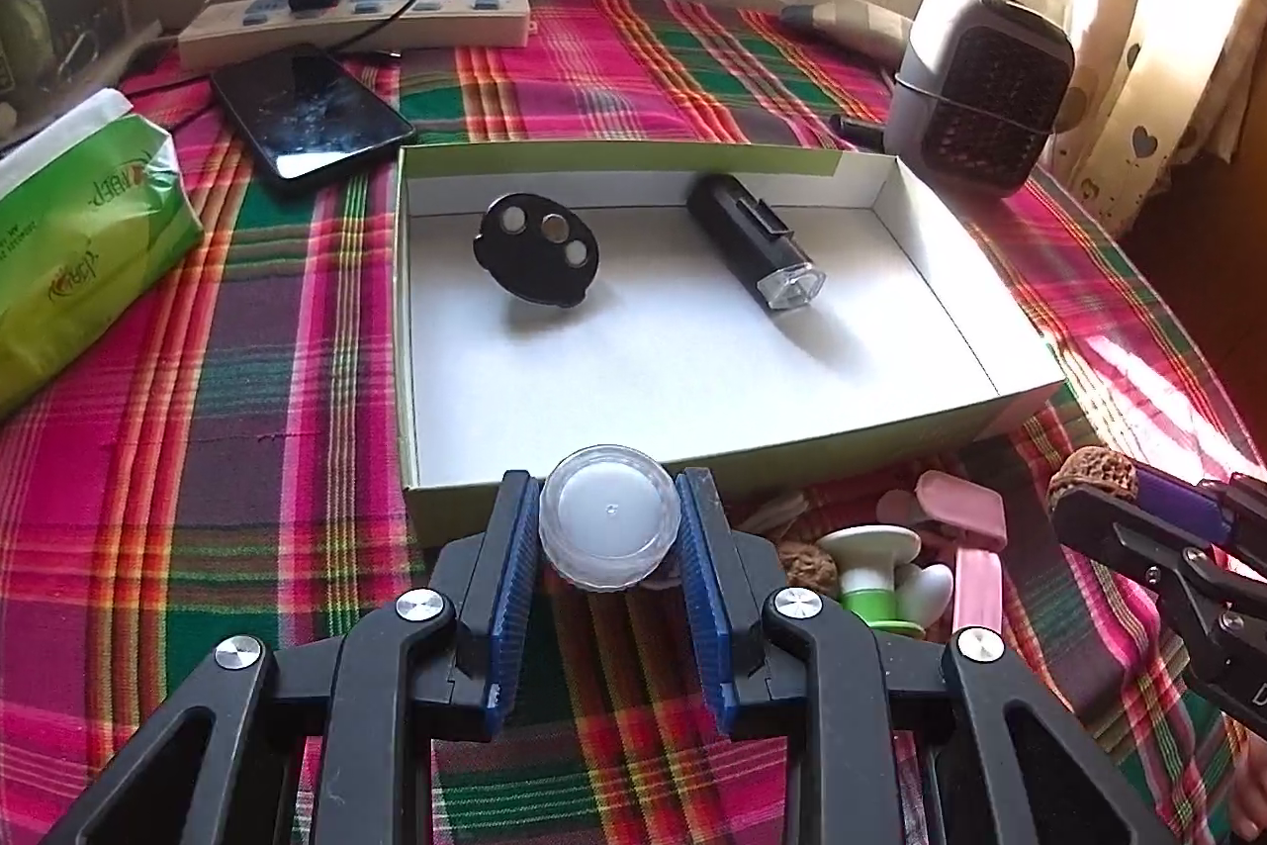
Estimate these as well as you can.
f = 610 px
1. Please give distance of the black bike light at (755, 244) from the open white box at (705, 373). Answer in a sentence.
Measured point to point, the black bike light and the open white box are 6.0 centimetres apart.
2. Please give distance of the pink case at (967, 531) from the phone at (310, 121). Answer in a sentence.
Measured point to point, the pink case and the phone are 33.7 centimetres apart.
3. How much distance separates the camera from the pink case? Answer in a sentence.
Along the camera's viewing axis, the pink case is 16.1 centimetres out.
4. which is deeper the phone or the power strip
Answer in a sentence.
Of the pair the phone and the power strip, the one farther out is the power strip.
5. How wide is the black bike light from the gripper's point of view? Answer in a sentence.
Width-wise, the black bike light comes in at 2.9 centimetres.
